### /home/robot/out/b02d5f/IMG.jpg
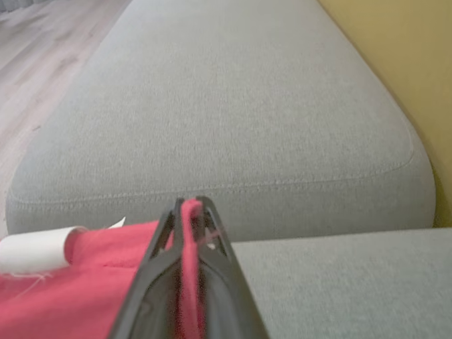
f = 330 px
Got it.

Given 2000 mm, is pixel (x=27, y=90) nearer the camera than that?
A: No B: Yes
B
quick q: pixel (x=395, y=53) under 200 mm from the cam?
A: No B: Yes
A
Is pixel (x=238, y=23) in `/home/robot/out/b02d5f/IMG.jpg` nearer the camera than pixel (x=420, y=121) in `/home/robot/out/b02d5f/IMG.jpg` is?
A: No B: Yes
A
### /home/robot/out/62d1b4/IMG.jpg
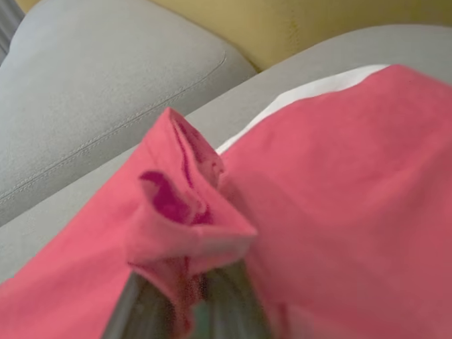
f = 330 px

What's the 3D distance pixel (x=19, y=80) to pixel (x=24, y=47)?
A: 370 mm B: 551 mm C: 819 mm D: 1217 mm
A
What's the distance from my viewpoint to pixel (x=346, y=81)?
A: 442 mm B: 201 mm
B
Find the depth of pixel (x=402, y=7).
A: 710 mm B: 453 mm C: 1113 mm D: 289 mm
B
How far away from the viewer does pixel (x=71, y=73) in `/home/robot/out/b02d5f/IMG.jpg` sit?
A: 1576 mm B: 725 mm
A
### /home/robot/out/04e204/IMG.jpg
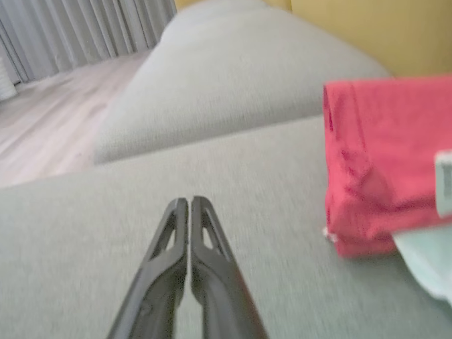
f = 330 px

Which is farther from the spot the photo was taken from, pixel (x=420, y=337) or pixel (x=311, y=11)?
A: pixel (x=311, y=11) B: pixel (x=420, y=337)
A
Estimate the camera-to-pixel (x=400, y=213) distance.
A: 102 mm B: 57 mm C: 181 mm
C
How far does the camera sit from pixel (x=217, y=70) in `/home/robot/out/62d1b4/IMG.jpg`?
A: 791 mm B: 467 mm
B
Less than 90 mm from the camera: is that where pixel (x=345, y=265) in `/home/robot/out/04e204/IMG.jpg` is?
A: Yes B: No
B
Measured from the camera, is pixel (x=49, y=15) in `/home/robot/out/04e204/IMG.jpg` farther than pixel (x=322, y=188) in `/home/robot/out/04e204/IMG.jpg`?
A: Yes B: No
A
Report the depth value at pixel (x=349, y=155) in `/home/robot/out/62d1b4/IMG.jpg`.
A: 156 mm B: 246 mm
A
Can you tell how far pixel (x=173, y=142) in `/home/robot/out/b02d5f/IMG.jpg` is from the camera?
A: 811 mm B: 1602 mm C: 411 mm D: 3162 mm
C
